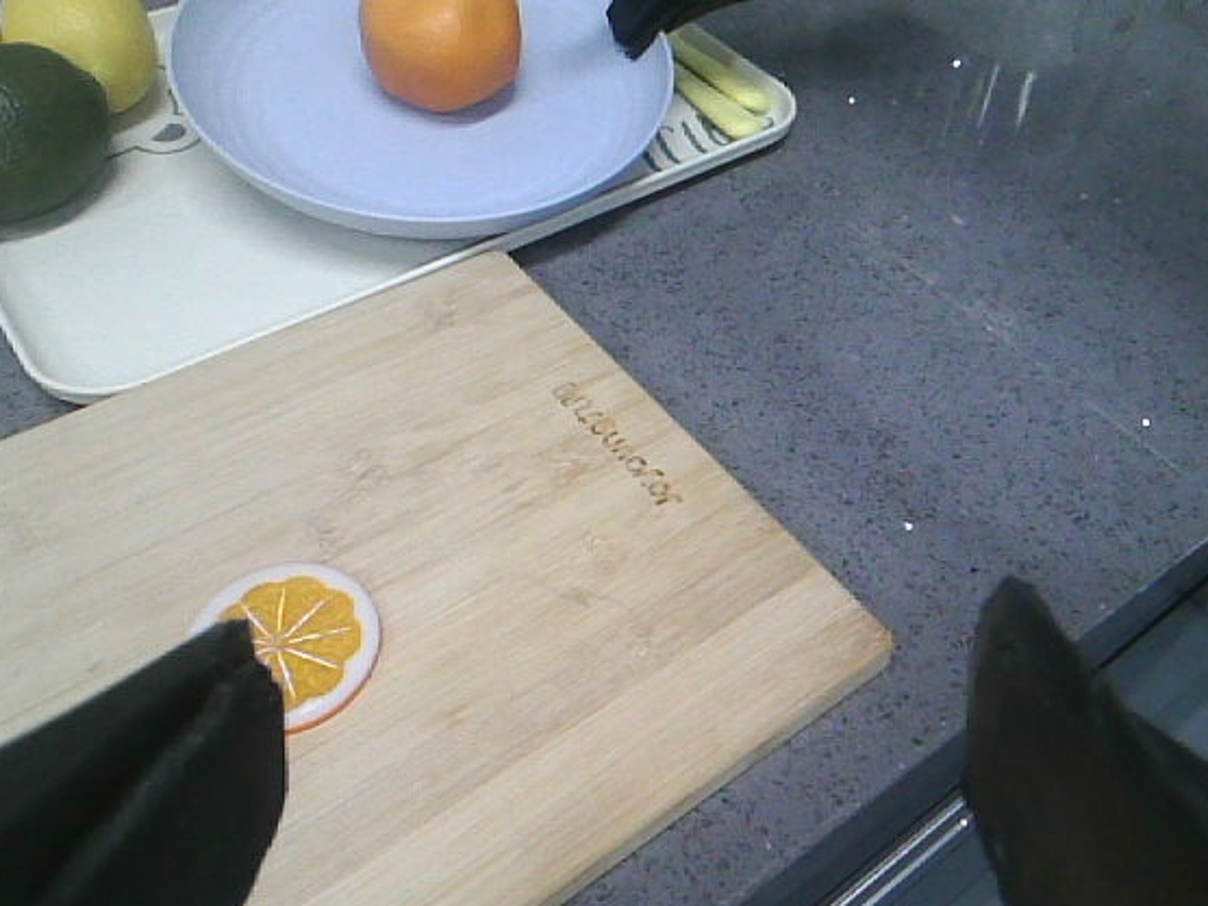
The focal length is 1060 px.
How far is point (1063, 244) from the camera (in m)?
0.502
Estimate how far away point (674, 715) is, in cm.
31.7
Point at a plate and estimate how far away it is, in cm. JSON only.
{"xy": [274, 85], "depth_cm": 54.7}
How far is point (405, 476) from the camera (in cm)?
37.0
